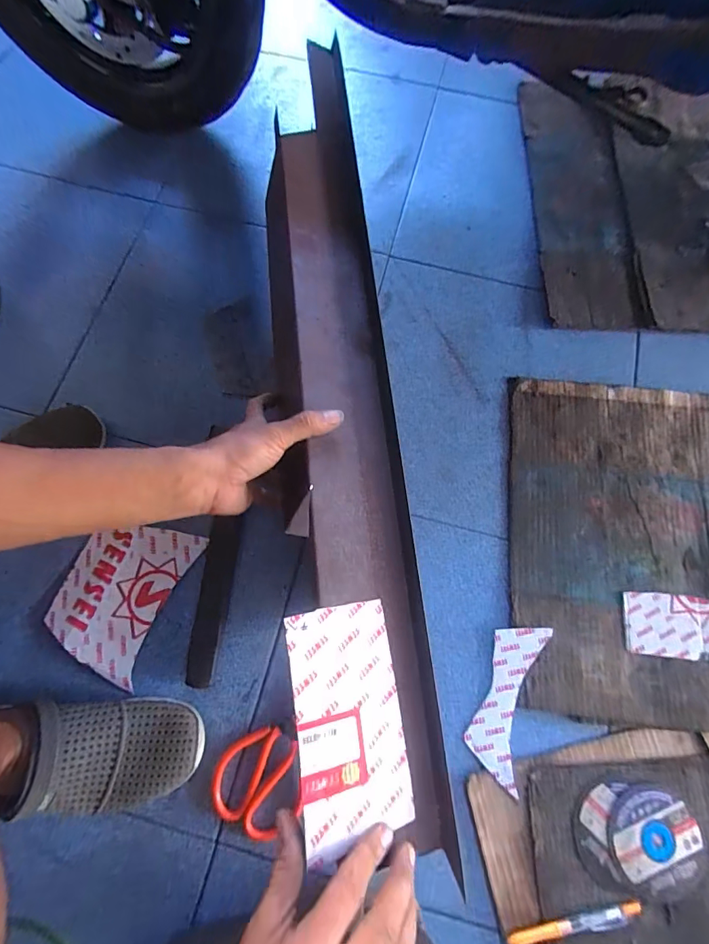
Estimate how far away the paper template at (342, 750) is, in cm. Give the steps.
Edge pixels: (309, 611), (335, 864)
True span ≈ 19.0 cm
Apparent span = sqrt((335 - 309)^2 + (864 - 611)^2) = 254 px
Focal length ≈ 420 px
Distance from the camera = focal length * true span / apparent span = 420 * 19.0 / 254 = 31.4 cm
